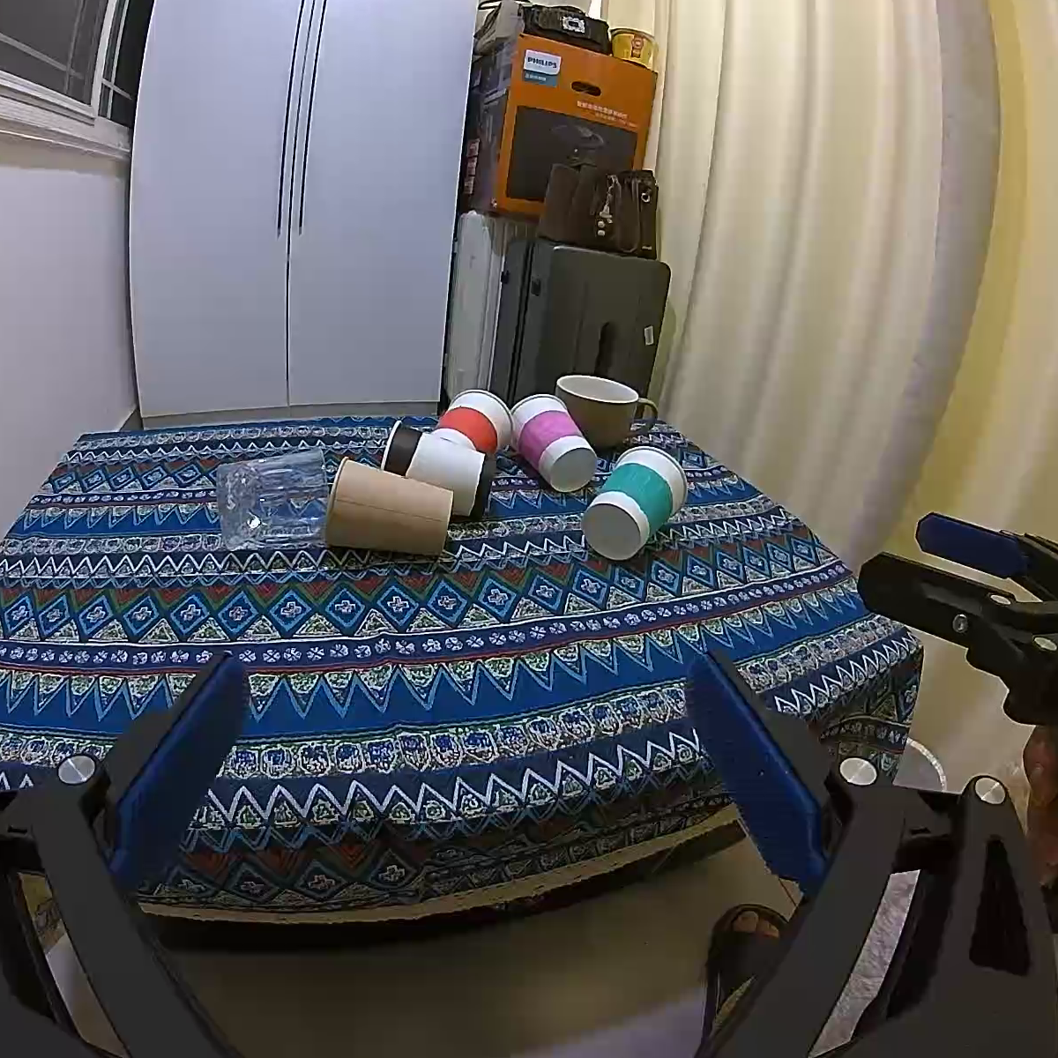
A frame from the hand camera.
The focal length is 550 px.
Suppose the arm on whichever side of the frame is closer handles the white cabinet located at (301, 179). Is that the right-side arm?
no
To push the beige mug toward the black-and-white cup located at (439, 467), should I put my hand on the right or left side of the beige mug, as seen from the camera?
right
If you number the objects in this photo along a horizontal line so that the black-and-white cup located at (439, 467) gets a smaller number than the beige mug, do you start counting from the left or right?
left
Would a block dropped immediately to the image-right of the pink-banded cup located at (551, 442) crowd the space between the pink-banded cup located at (551, 442) and the brown paper cup located at (389, 509)?
no
